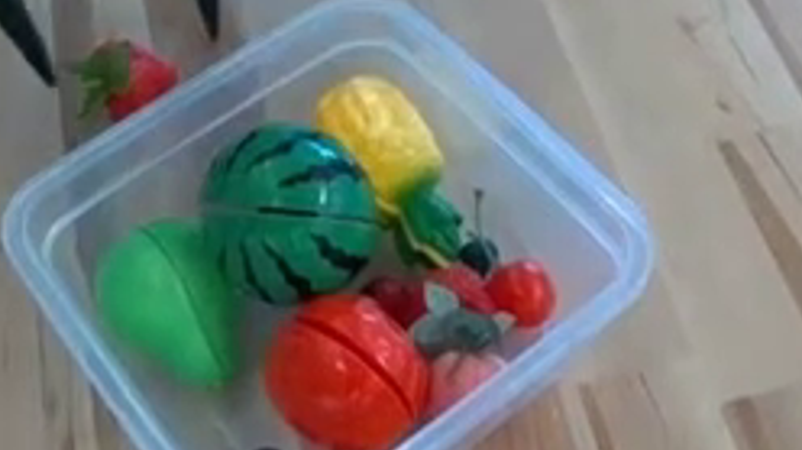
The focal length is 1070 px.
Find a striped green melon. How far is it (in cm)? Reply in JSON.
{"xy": [292, 225], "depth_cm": 36.2}
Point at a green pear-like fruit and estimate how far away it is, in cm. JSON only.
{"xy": [163, 296], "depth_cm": 37.0}
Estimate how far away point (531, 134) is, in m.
0.43
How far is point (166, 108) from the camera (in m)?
0.43
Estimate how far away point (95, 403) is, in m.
0.39
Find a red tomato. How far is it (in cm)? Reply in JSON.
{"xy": [350, 380], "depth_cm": 34.6}
